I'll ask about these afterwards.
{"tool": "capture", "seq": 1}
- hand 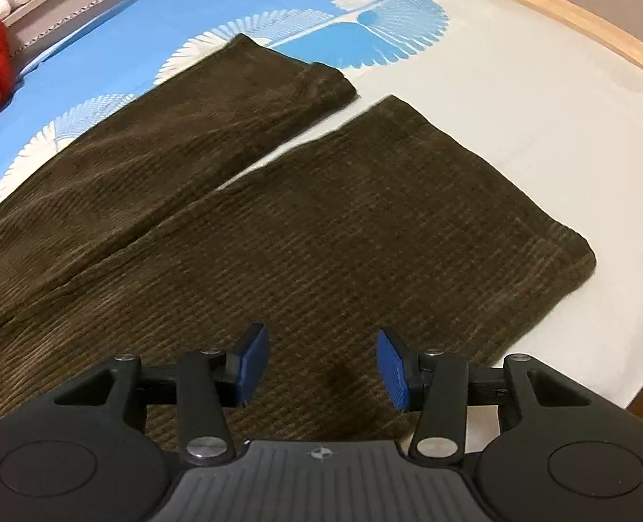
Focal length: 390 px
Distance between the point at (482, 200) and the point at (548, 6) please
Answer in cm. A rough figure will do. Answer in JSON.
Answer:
{"answer_cm": 41}
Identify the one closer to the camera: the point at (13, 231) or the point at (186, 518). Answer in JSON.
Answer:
{"answer": "point at (186, 518)"}
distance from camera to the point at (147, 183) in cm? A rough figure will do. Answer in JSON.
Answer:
{"answer_cm": 36}
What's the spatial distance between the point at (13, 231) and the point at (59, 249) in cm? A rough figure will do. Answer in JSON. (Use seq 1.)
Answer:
{"answer_cm": 10}
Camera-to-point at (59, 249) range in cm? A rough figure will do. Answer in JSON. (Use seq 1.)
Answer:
{"answer_cm": 34}
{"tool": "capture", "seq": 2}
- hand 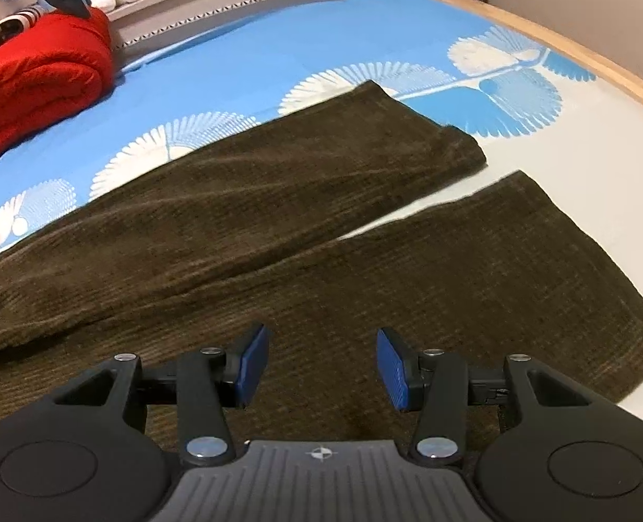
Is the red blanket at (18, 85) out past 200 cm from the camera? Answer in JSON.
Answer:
{"answer": false}
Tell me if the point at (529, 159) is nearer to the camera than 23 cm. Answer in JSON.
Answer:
{"answer": false}
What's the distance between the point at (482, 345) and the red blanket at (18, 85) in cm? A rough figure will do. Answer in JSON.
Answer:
{"answer_cm": 100}
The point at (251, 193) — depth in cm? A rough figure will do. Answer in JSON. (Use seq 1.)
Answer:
{"answer_cm": 33}
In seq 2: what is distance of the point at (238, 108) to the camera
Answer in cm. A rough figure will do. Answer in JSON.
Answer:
{"answer_cm": 59}
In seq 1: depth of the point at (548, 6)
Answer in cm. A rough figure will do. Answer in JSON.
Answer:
{"answer_cm": 42}
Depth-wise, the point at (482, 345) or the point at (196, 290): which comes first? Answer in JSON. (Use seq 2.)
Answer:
{"answer": "point at (482, 345)"}
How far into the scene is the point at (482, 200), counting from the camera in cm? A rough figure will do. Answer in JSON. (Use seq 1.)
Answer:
{"answer_cm": 28}
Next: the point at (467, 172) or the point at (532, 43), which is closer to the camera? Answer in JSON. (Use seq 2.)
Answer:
{"answer": "point at (467, 172)"}
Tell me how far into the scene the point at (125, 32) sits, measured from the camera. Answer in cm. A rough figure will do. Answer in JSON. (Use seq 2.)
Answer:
{"answer_cm": 108}
